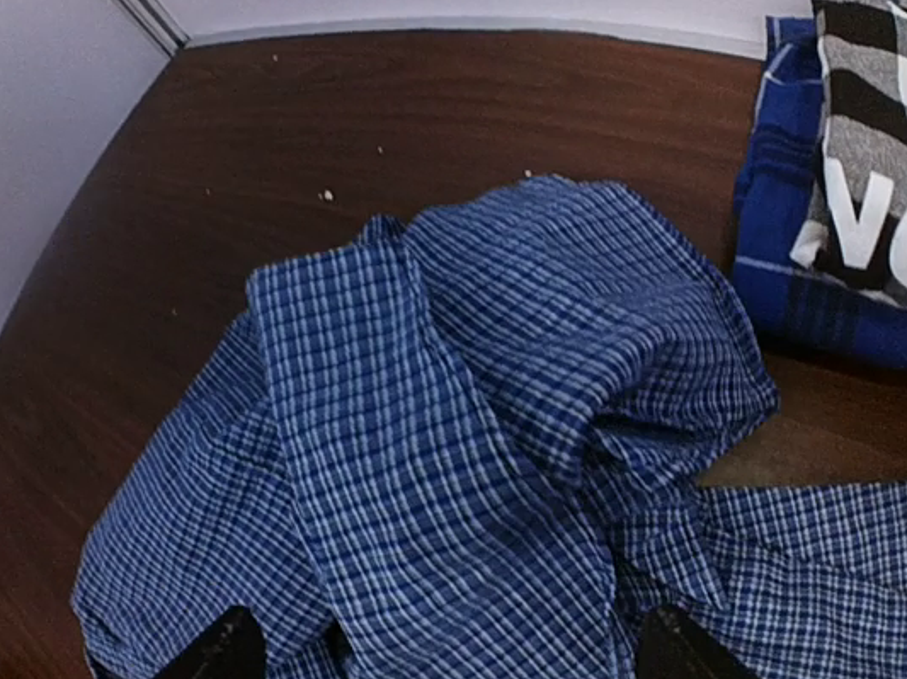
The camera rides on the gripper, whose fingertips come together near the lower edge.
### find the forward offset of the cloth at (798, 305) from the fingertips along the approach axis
Approximately 139 mm

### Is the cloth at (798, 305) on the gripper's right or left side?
Right

